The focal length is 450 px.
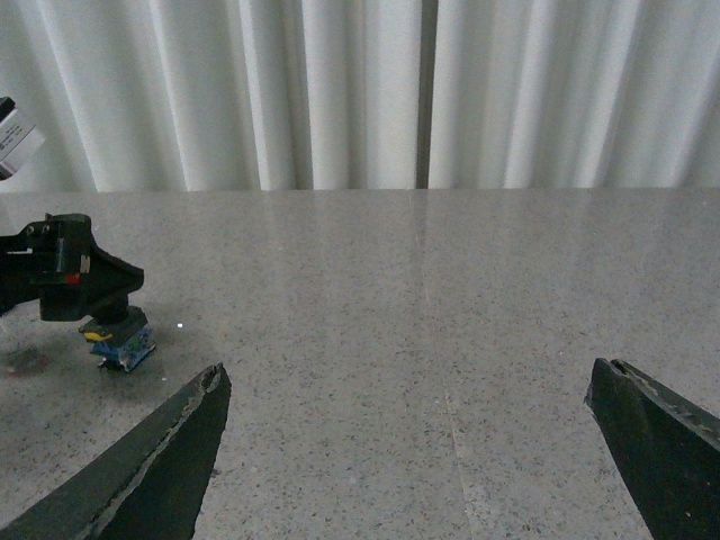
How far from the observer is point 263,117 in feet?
2.110

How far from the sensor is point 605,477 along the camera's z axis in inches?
9.96

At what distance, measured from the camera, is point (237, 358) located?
1.132 feet

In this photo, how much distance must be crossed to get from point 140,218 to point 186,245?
0.402 feet

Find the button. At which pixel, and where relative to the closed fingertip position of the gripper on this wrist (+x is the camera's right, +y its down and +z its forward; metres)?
(118, 343), offset (-0.181, 0.027, 0.219)

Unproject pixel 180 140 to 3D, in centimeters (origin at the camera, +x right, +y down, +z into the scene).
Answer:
(-26.4, -19.9, 65.5)

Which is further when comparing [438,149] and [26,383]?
[438,149]

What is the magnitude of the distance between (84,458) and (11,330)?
184 millimetres

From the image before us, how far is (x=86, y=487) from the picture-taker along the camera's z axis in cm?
6.3

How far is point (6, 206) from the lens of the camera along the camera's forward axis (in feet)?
2.089

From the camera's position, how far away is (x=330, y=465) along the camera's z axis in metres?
0.263

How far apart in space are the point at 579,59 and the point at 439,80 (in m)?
0.196

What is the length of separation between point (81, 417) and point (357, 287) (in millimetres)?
244

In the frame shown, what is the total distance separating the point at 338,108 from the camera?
647 millimetres

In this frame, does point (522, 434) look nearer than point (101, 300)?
Yes

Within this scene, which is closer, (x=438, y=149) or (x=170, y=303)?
(x=170, y=303)

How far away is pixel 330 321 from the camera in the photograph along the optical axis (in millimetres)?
387

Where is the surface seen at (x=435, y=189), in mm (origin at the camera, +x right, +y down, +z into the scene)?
(115, -131, 683)
